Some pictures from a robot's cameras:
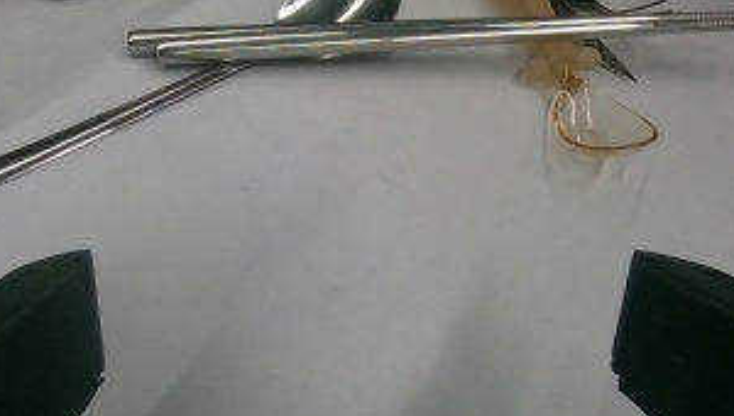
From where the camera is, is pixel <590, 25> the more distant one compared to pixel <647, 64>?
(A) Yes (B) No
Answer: (B) No
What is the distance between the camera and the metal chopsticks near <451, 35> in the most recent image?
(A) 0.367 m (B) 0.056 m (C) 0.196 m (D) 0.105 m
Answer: (C) 0.196 m
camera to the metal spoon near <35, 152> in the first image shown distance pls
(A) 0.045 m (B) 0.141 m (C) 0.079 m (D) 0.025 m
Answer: (B) 0.141 m
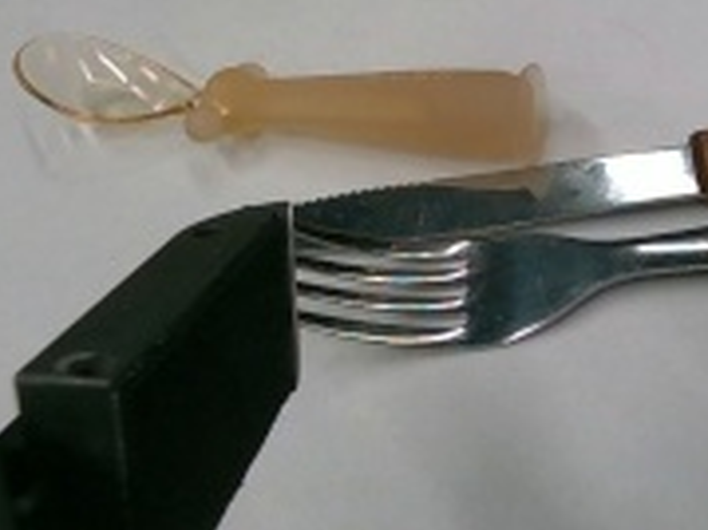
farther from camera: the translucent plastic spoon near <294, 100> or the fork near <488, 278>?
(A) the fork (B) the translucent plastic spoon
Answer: (B) the translucent plastic spoon
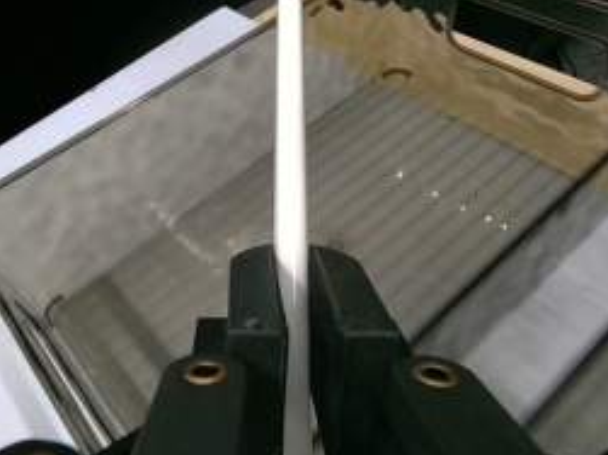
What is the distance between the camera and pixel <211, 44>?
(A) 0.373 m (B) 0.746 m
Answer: (A) 0.373 m
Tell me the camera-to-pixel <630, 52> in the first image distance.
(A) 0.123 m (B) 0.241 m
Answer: (B) 0.241 m
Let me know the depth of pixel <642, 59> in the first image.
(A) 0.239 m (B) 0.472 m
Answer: (A) 0.239 m
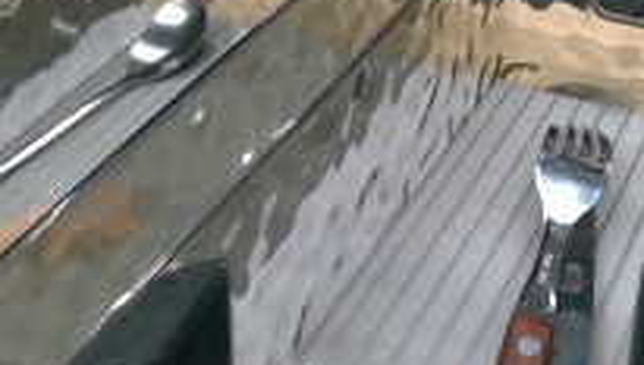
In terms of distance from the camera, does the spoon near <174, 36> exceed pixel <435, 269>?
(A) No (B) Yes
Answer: (B) Yes
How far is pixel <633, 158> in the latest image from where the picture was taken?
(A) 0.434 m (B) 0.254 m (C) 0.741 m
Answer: (B) 0.254 m
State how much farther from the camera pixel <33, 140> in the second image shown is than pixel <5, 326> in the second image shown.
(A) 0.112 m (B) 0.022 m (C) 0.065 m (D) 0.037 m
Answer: (D) 0.037 m
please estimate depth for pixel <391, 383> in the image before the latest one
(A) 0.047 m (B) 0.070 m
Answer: (B) 0.070 m
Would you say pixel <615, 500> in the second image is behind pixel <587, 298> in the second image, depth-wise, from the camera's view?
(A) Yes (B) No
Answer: (B) No
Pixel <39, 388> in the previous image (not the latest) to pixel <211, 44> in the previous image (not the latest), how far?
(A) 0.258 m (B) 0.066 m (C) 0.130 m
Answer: (A) 0.258 m
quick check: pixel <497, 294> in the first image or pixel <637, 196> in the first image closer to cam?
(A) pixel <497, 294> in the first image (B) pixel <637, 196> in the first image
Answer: (A) pixel <497, 294> in the first image
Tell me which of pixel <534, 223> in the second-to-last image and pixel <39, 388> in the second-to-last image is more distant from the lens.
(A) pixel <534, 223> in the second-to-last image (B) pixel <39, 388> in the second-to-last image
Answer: (B) pixel <39, 388> in the second-to-last image
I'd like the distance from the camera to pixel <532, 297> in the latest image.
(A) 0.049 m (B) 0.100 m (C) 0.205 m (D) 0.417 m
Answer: (C) 0.205 m
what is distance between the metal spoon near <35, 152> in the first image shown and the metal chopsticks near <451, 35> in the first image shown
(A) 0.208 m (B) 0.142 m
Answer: (B) 0.142 m
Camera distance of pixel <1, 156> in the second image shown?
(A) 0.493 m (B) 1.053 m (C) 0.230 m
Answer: (C) 0.230 m
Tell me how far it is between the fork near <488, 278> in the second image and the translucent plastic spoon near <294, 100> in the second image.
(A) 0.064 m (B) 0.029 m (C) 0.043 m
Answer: (A) 0.064 m
